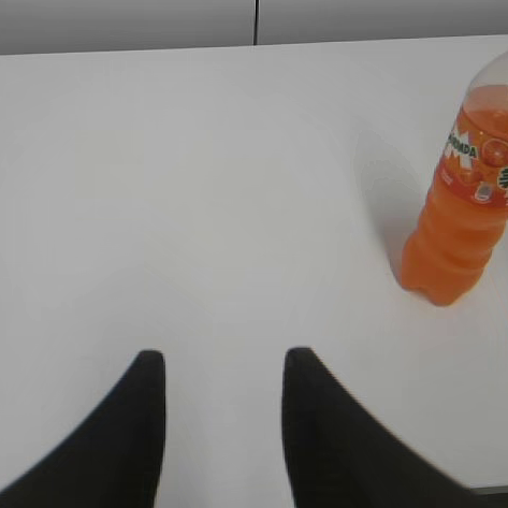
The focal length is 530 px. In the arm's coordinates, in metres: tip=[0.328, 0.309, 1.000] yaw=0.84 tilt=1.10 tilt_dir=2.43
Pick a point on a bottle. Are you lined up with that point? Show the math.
Bottle: at (475, 197)
Spot straight below the gripper: below the picture
Offset right in the picture ≈ 0.161 m
Offset up in the picture ≈ 0.192 m
Picture right, in the arm's axes = (cos(yaw), sin(yaw)) = (cos(0.84), sin(0.84)) = (0.667, 0.745)
Picture up, in the arm's axes = (-sin(yaw), cos(yaw)) = (-0.745, 0.667)
Move = offset right · picture right + offset up · picture up = 0.161 · (0.667, 0.745) + 0.192 · (-0.745, 0.667) = (-0.036, 0.248) m
New position = tip + move = (0.328, 0.309) + (-0.036, 0.248) = (0.292, 0.557) m
Distance to move = √((-0.036)² + 0.248²) = 0.251 m
Lined up (within 0.02 m)? 0.251 ≥ 0.02, so no
